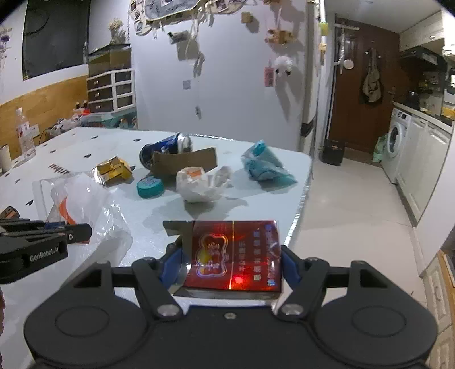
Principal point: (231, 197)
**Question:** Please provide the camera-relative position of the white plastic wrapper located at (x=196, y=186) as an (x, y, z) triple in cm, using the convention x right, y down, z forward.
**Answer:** (-5.0, -1.5, 29.0)

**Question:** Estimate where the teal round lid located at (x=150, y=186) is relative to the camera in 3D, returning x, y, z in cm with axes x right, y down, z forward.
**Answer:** (-14.0, -1.8, 34.4)

